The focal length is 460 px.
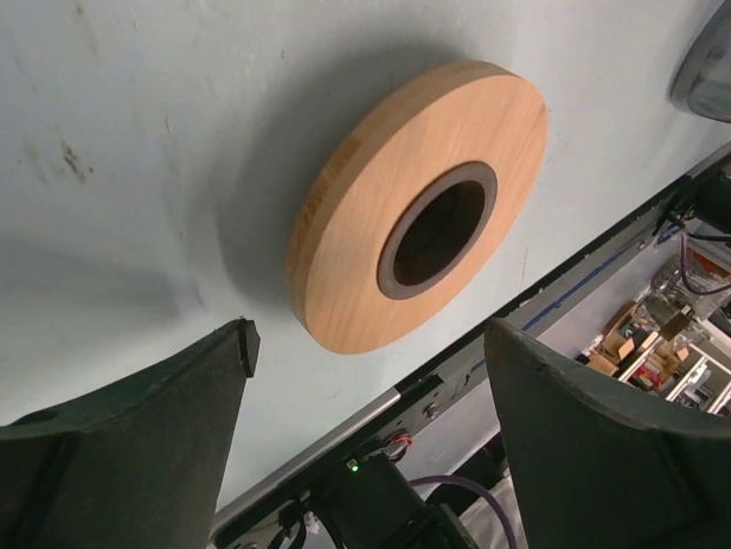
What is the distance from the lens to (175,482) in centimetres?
9.3

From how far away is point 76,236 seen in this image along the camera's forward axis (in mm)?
112

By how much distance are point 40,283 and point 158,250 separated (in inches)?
1.12

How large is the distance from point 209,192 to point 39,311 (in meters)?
0.052

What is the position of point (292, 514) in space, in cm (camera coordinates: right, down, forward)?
(-5.5, 18.0, 34.8)

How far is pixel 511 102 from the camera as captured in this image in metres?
0.149

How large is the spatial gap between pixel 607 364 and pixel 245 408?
451.4 centimetres

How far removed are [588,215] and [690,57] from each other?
12.8cm

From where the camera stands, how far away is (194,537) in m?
0.102

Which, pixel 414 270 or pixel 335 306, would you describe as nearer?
pixel 335 306

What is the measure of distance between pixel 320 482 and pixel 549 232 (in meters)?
0.249

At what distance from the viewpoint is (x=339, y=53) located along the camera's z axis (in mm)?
127

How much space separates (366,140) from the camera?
12.6 cm

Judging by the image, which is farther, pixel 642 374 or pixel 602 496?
pixel 642 374

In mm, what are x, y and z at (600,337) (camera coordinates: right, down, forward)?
(518, 138, 1009)

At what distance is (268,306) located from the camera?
17.9 cm

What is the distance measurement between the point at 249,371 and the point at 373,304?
5.3cm

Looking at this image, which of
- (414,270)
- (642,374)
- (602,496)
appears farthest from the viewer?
(642,374)

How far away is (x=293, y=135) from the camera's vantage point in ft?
0.442

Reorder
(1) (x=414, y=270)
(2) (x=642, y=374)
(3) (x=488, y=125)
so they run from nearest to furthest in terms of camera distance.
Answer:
(3) (x=488, y=125) → (1) (x=414, y=270) → (2) (x=642, y=374)

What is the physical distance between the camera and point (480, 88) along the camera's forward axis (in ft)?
0.442

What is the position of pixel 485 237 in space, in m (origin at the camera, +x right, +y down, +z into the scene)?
(0.053, -0.016, 0.205)

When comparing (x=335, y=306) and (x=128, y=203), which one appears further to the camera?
(x=335, y=306)
